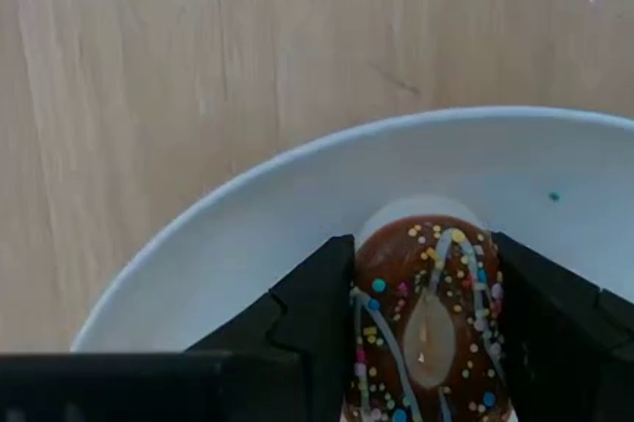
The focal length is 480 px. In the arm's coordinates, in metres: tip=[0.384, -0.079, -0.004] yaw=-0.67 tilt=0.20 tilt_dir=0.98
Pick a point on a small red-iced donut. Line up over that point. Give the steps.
Small red-iced donut: pixel (428, 377)
Where the gripper would land: (412, 244)
Offset right in the image ~ 0.001 m
Offset up in the image ~ -0.014 m
Image right, in the arm's axes = (cos(yaw), sin(yaw)) = (cos(-0.67), sin(-0.67)) = (0.784, -0.621)
Image up, in the arm's axes = (-sin(yaw), cos(yaw)) = (0.621, 0.784)
Move = offset right * image right + offset up * image up = 0.001 * (0.784, -0.621) + (-0.014) * (0.621, 0.784) = (-0.008, -0.012) m
Goal = tip + move = (0.384, -0.079) + (-0.008, -0.012) = (0.376, -0.091) m
Distance to move = sqrt((-0.008)**2 + (-0.012)**2) = 0.014 m
Lined up to begin with (within 0.02 m)? 0.014 < 0.02, so yes
